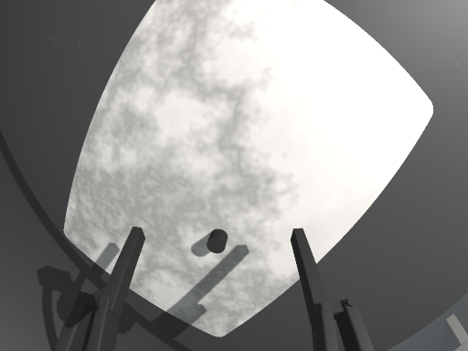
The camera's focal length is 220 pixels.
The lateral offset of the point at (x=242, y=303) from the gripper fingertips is 2.2 cm right.
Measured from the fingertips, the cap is 3.3 cm away.
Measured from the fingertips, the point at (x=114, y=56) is 17.5 cm away.
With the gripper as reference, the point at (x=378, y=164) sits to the right.
